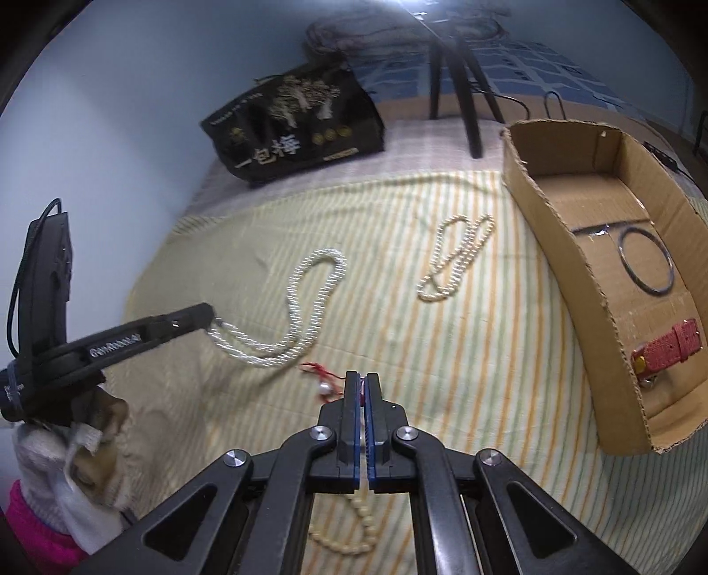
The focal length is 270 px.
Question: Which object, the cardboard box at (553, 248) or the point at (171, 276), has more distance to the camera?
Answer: It would be the point at (171, 276).

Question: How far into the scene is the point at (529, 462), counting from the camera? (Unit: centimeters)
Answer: I'd estimate 12.2 centimeters.

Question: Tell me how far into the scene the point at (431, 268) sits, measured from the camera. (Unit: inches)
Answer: 8.2 inches.

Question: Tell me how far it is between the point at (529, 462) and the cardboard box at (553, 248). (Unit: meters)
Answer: Close to 0.141 meters.

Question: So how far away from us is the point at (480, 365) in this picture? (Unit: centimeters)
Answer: That's 16.2 centimeters.

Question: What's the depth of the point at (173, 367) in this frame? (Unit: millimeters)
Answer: Roughly 264 millimeters.

